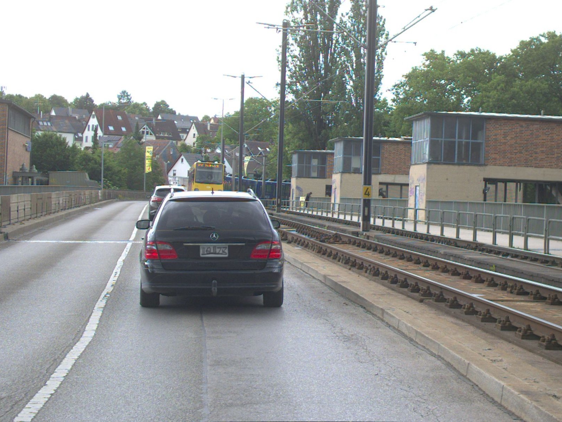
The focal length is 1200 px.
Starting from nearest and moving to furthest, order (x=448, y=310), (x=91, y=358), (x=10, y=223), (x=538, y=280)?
1. (x=91, y=358)
2. (x=448, y=310)
3. (x=538, y=280)
4. (x=10, y=223)

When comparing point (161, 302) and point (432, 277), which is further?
point (432, 277)

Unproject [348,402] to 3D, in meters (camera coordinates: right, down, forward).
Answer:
(0.49, 1.38, 8.73)

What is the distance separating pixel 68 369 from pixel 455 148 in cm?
4981

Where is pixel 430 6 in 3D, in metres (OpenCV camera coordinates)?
(4.36, -5.89, 34.90)

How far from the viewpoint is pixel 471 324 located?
13.5 meters

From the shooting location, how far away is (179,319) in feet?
45.9

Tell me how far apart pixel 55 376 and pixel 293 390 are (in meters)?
1.94

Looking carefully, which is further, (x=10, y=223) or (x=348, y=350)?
(x=10, y=223)

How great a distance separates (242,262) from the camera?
45.1 ft

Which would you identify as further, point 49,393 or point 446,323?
point 446,323

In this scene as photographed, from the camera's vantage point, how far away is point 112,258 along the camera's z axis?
2384 cm

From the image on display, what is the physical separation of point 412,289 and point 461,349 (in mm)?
6645

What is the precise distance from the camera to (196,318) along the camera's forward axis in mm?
14036

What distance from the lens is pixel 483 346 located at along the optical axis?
35.2 ft

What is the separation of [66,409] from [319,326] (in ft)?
18.1

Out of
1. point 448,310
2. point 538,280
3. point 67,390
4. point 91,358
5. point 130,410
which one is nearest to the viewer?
point 130,410

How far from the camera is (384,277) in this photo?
19353 mm

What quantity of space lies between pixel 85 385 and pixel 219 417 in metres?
1.56

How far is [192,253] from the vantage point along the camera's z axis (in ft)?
45.1

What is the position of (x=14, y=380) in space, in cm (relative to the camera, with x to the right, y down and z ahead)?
(-209, 132, 948)

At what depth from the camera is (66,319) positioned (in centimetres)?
1367

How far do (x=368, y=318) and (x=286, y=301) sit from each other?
42.6 inches
